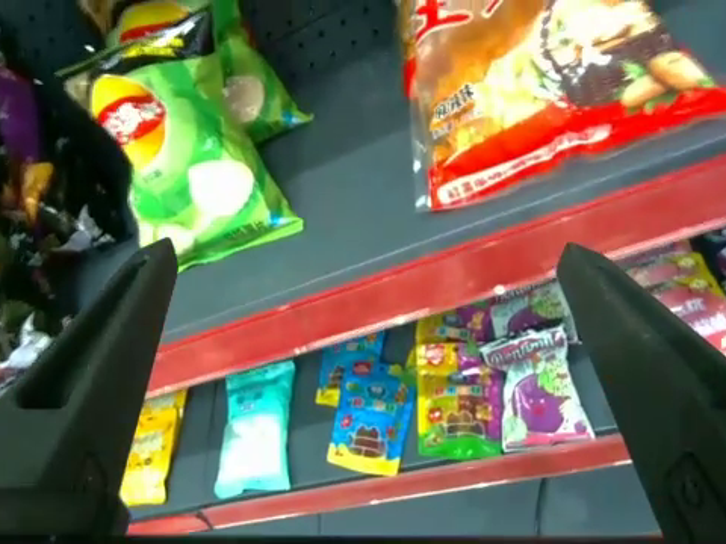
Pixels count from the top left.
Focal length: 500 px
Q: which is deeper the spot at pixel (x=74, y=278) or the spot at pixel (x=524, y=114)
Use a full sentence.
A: Comparing the spot at pixel (x=74, y=278) with the spot at pixel (x=524, y=114), the object at greater depth is the spot at pixel (x=74, y=278).
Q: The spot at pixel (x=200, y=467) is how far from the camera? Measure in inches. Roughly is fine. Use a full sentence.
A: From the viewpoint of this photo, the spot at pixel (x=200, y=467) is 32 inches away.
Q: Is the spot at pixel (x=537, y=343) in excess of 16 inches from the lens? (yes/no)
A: Yes.
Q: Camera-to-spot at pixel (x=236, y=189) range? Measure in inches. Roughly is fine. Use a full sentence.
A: The depth of the spot at pixel (x=236, y=189) is 15 inches.
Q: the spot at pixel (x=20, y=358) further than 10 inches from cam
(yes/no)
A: Yes.
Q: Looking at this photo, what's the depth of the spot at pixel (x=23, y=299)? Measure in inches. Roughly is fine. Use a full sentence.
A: Looking through the camera, the spot at pixel (x=23, y=299) is about 17 inches away.
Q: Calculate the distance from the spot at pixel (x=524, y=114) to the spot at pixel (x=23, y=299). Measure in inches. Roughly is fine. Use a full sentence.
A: Taking depth into account, the spot at pixel (x=524, y=114) and the spot at pixel (x=23, y=299) are 17 inches apart.
